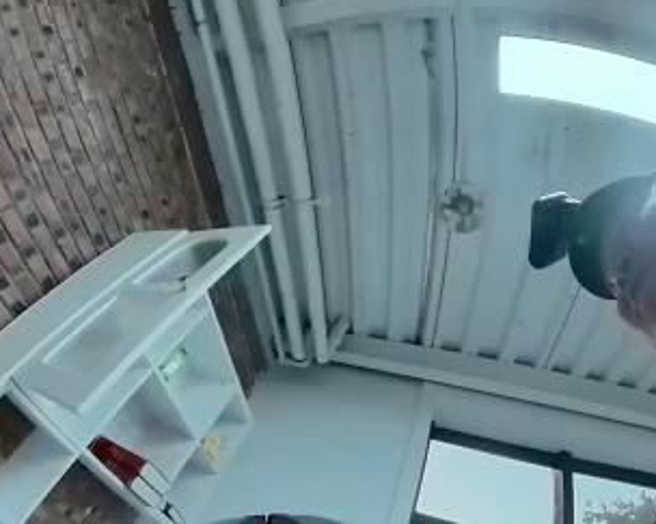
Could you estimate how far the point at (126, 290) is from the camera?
It's roughly 73.6 cm from the lens.
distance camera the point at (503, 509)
148.8 cm or so.
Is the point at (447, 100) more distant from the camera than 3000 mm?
no
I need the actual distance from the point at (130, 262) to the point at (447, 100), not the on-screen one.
~146.9 cm
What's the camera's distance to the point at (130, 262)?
Close to 81.5 cm.
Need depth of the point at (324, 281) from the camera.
Its depth is about 218.4 cm.
